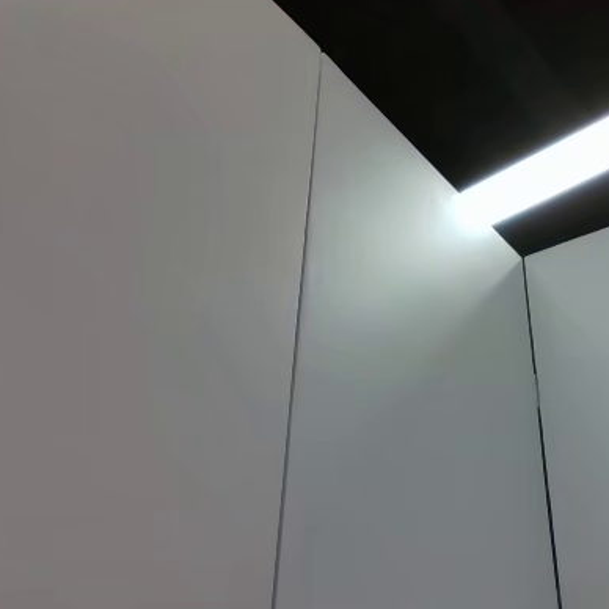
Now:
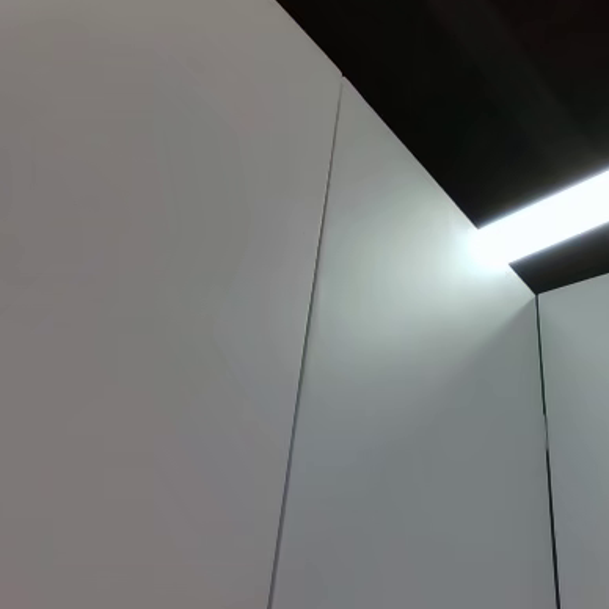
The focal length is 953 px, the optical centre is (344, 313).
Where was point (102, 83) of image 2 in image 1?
[81, 82]
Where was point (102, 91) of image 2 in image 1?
[81, 90]
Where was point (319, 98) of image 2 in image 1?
[298, 78]
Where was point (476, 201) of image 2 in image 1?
[457, 165]
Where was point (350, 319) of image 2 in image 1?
[339, 299]
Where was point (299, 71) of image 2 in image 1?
[276, 53]
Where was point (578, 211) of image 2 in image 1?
[564, 166]
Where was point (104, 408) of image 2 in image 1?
[101, 406]
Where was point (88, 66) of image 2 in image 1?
[66, 66]
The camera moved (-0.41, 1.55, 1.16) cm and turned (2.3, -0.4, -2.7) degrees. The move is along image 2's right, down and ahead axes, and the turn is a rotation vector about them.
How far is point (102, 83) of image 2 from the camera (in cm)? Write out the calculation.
In image 1: (81, 82)
Lens distortion: small
With the camera's turn undone = (81, 82) rotated by (-2.3, 0.4, 2.7) degrees = (101, 111)
Parallax in y = 111 - 83 = 28 px
Pixels from centre = 111 - 313 = -202 px
Depth = (focal length · move down - pixels from centre · move ahead) / parallax = (953 · 1.55 - (-202) · 1.16) / 28 = (1477.15 - (-234.32)) / 28 = 1711.47 / 28 = 61.1 cm
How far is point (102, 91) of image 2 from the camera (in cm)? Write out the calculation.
In image 1: (81, 90)
Lens distortion: small
With the camera's turn undone = (81, 90) rotated by (-2.3, 0.4, 2.7) degrees = (100, 119)
Parallax in y = 119 - 91 = 28 px
Pixels from centre = 119 - 313 = -194 px
Depth = (focal length · move down - pixels from centre · move ahead) / parallax = (953 · 1.55 - (-194) · 1.16) / 28 = (1477.15 - (-225.04)) / 28 = 1702.19 / 28 = 60.8 cm
